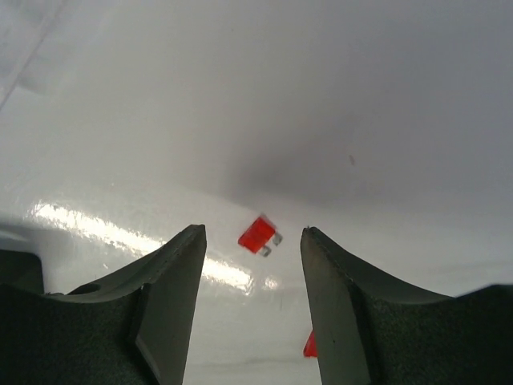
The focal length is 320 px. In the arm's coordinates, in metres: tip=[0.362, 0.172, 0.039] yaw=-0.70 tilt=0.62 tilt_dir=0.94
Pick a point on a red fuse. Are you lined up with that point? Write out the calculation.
Red fuse: at (255, 238)
Where the gripper would land if lowered straight down: (250, 217)
Error right in the image ≈ 0.003 m
Error up in the image ≈ -0.013 m
Image right, in the arm's axes = (cos(yaw), sin(yaw)) = (cos(-0.70), sin(-0.70)) = (0.765, -0.644)
Image up, in the arm's axes = (-sin(yaw), cos(yaw)) = (0.644, 0.765)
Move = error right × image right + error up × image up = 0.003 × (0.765, -0.644) + (-0.013) × (0.644, 0.765) = (-0.006, -0.012) m
Target = tip + move = (0.362, 0.172) + (-0.006, -0.012) = (0.356, 0.160) m
Distance to move = √((-0.006)² + (-0.012)²) = 0.013 m
Lined up (within 0.02 m)? 0.013 < 0.02, so yes
